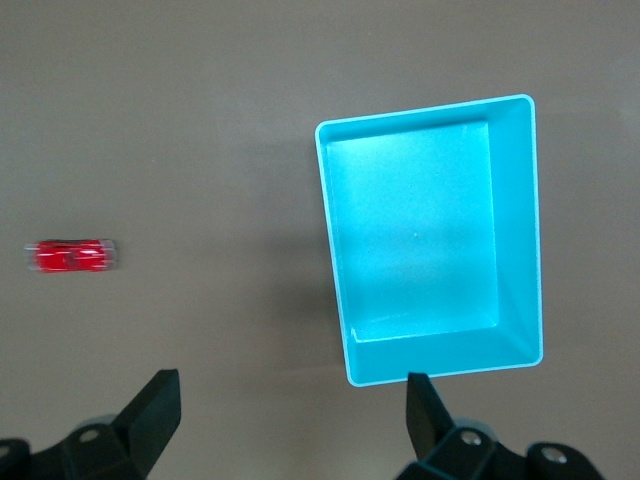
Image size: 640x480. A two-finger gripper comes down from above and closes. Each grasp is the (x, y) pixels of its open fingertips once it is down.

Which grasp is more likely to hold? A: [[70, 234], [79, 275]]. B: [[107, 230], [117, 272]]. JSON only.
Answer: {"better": "A", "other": "slips"}

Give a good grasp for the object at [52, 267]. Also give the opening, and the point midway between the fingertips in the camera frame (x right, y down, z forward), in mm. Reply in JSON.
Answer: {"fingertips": [[72, 234], [77, 275]], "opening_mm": 59, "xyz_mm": [-352, 20, 544]}

